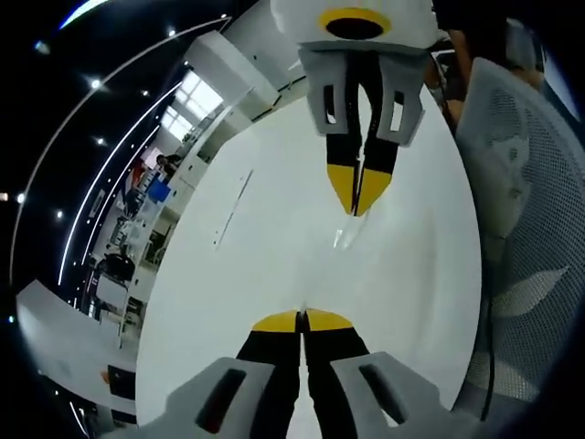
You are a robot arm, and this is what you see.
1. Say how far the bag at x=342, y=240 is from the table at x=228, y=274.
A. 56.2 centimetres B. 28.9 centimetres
B
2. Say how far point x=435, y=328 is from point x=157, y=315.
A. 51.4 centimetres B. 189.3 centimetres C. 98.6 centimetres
C
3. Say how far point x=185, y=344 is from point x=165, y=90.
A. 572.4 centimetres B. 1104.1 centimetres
A
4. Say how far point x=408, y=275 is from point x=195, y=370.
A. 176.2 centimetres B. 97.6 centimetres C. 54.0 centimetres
C
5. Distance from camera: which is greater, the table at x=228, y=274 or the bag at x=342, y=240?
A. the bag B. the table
B
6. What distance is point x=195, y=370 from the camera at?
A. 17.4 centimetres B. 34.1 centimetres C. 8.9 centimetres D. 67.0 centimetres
B
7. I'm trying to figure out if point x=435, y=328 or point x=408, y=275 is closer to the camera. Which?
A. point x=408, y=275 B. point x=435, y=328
B
